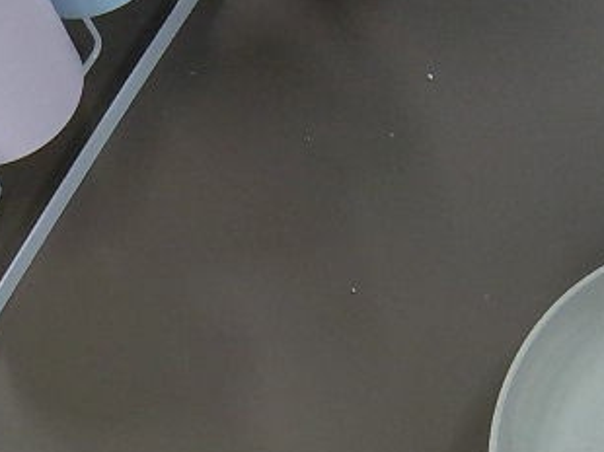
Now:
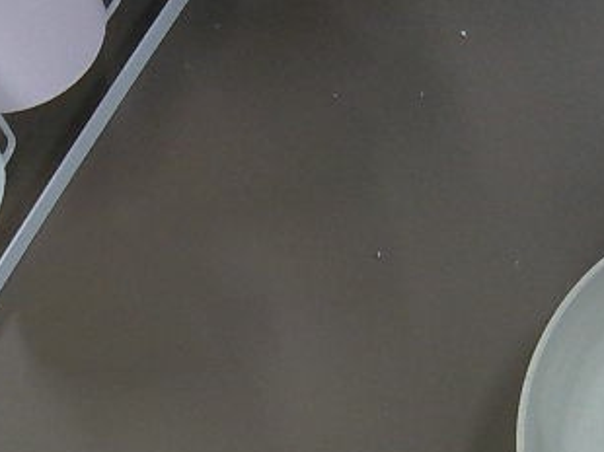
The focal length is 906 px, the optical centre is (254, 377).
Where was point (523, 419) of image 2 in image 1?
[493, 448]
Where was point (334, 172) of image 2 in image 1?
[308, 211]
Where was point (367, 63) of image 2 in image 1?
[338, 105]
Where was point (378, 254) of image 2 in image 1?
[353, 289]
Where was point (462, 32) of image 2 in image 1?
[429, 73]
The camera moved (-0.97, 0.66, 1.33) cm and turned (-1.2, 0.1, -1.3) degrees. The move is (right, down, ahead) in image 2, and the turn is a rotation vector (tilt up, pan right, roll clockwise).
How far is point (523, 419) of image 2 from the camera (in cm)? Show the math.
Match in image 1: (493, 448)
Lens distortion: small
Without the rotation = (493, 448) rotated by (1.2, -0.1, 1.3) degrees = (490, 434)
Parallax in x = 490 - 523 = -33 px
Pixels from centre = 490 - 254 = 236 px
Depth = (focal length * move right - pixels from centre * move ahead) / parallax = (906 * (-0.97) - 236 * 1.33) / (-33) = (-878.82 - 313.88) / (-33) = -1192.7 / (-33) = 36.1 cm
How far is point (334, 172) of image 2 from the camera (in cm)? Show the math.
Match in image 1: (308, 211)
Lens distortion: small
Without the rotation = (308, 211) rotated by (1.2, -0.1, 1.3) degrees = (311, 193)
Parallax in x = 311 - 334 = -23 px
Pixels from centre = 311 - 254 = 57 px
Depth = (focal length * move right - pixels from centre * move ahead) / parallax = (906 * (-0.97) - 57 * 1.33) / (-23) = (-878.82 - 75.81) / (-23) = -954.63 / (-23) = 41.5 cm
